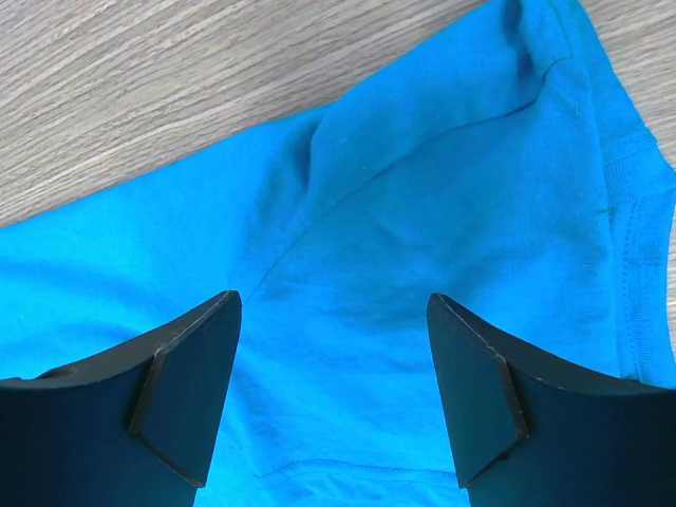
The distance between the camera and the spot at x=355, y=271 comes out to 17.7cm.
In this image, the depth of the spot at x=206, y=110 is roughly 17.7cm.
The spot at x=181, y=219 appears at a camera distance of 19.2cm.
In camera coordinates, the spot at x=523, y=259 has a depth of 15.7cm.
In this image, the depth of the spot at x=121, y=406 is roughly 7.0cm.
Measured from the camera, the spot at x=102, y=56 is 18.3cm away.
